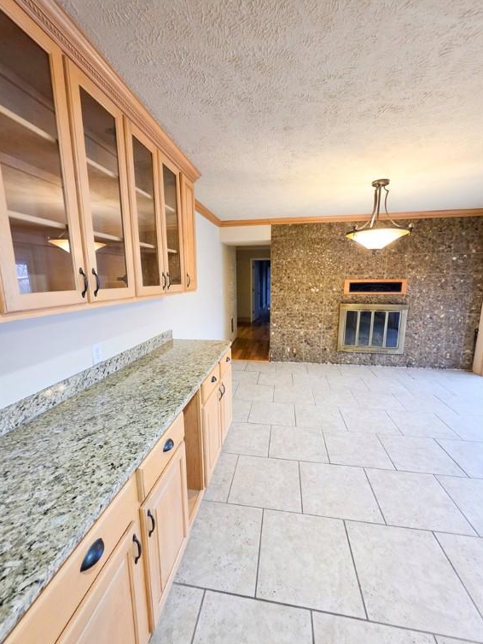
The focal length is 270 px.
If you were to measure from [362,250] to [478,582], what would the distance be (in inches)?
149

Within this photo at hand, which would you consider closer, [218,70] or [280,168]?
[218,70]

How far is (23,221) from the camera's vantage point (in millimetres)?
865

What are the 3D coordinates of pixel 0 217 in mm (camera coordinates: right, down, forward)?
(-687, -298, 761)

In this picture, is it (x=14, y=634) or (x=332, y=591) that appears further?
(x=332, y=591)

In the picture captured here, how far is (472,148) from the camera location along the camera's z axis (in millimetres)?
1930

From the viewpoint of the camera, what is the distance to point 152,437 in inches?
40.1

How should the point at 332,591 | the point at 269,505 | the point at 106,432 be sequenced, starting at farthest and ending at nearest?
the point at 269,505
the point at 332,591
the point at 106,432

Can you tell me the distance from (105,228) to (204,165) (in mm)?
1303

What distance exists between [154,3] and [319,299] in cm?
390

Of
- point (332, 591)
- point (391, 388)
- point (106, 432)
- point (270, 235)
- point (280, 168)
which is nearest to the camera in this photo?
point (106, 432)

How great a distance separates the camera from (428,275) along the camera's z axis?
160 inches

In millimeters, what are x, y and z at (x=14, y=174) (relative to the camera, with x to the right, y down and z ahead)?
(-724, -470, 854)

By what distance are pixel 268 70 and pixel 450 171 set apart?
6.94 feet

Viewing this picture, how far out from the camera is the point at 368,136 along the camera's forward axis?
1.75 m

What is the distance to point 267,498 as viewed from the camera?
184cm

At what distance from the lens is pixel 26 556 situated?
1.89 ft

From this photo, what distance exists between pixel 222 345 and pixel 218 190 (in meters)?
1.68

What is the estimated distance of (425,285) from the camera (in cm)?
408

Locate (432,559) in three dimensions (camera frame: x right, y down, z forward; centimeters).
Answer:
(103, 129, 144)

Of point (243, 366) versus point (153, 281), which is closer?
point (153, 281)

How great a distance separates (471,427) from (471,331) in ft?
6.86

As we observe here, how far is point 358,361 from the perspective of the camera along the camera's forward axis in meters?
4.43
